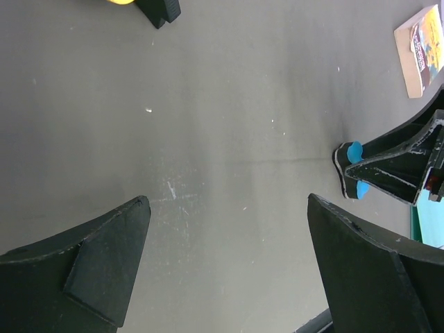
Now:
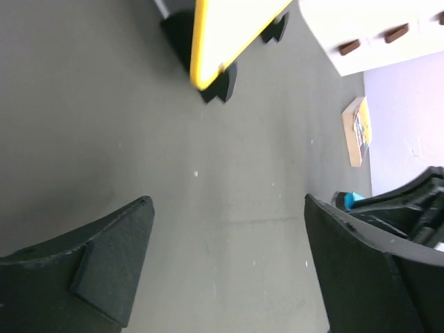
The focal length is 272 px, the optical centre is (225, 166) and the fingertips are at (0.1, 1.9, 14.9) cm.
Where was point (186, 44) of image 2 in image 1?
out of view
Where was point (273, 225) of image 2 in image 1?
[276, 167]
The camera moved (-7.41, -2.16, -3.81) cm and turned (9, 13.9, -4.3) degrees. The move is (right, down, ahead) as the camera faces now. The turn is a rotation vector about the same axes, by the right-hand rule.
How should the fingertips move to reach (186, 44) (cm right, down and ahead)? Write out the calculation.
Same point in image 1: out of view, so can't triangulate
Estimated depth ≈ 19.7 cm
Right of the camera = (x − centre x) × depth ÷ focal length = (186 − 225) × 19.7 ÷ 272 = -2.8 cm
Down from the camera = (y − centre y) × depth ÷ focal length = (44 − 166) × 19.7 ÷ 272 = -8.8 cm
From the fingertips = (right, down, depth) − fingertips = (-2.8, -8.8, 19.7) − (0.1, 1.9, 14.9) = (-2.9, -10.7, 4.8) cm
Between the fingers? no
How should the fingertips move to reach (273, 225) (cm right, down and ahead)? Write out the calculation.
Same point in image 1: (276, 167)
Lens distortion: small
With the camera's turn undone = (276, 167) rotated by (-9, -13.9, 4.3) degrees = (208, 211)
Disparity in x = 208 − 273 = -65 px
Pixels from centre = 208 − 225 = -17 px
Depth = (focal length × move right − pixels from centre × move ahead) ÷ disparity = (272 × (-7.41) − (-17) × (-3.81)) ÷ (-65) = (-2015.52 − 64.77) ÷ (-65) = -2080.29 ÷ (-65) = 32.0 cm
Right of the camera = (x − centre x) × depth ÷ focal length = (273 − 225) × 32.0 ÷ 272 = 5.6 cm
Down from the camera = (y − centre y) × depth ÷ focal length = (225 − 166) × 32.0 ÷ 272 = 6.9 cm
From the fingertips = (right, down, depth) − fingertips = (5.6, 6.9, 32.0) − (0.1, 1.9, 14.9) = (5.5, 5.0, 17.1) cm
Between the fingers? no
